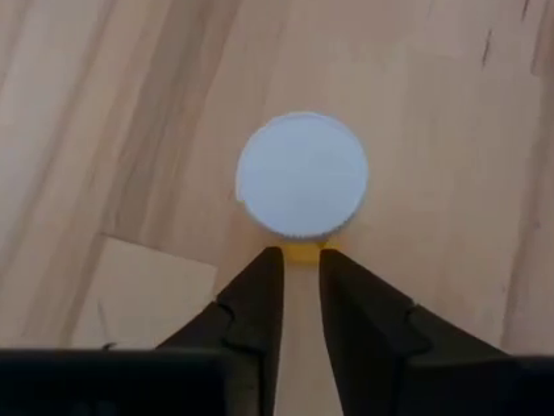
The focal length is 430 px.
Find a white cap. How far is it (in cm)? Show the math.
Pixel: (302, 169)
Edges: (239, 159), (364, 190)
Span in pixels = sqrt((364 - 239)^2 + (190 - 159)^2) = 129 px
Physical span ≈ 2.6 cm
Distance = focal length * physical span / span in pixels = 430 * 2.6 / 129 = 8.7 cm
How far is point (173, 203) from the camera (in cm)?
15.8
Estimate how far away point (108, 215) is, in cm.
15.9
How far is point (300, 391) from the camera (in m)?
0.144
